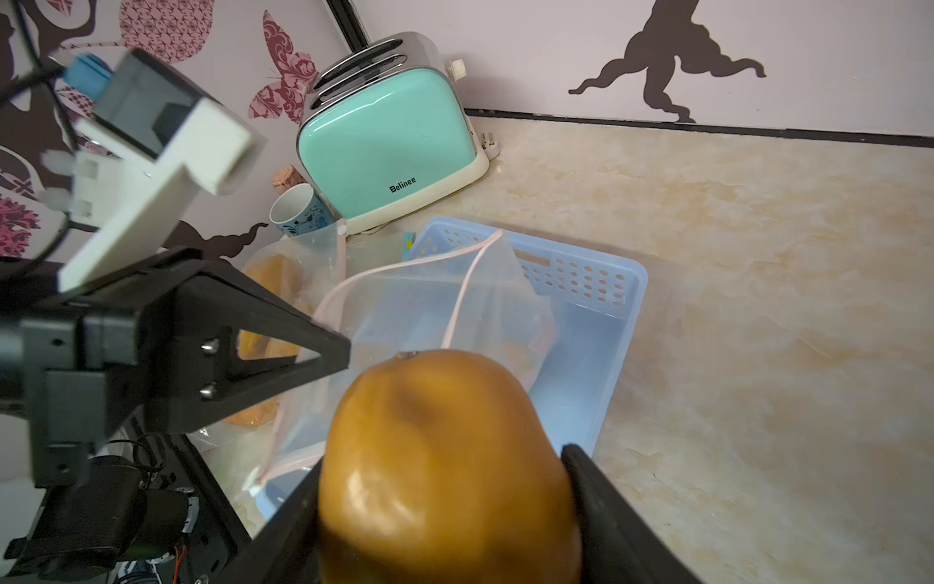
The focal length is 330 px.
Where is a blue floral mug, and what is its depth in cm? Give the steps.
Position in the image: (313, 215)
Edge pixels: (279, 228), (320, 198)
Size in pixels = √((320 - 279)² + (228 - 198)²) = 51 px
Actual size ≈ 7.4 cm
Distance = focal length · actual size / size in pixels = 330 · 7.4 / 51 = 47.9 cm
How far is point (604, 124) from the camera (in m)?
0.560
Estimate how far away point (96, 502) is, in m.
0.309
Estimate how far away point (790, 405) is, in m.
0.279
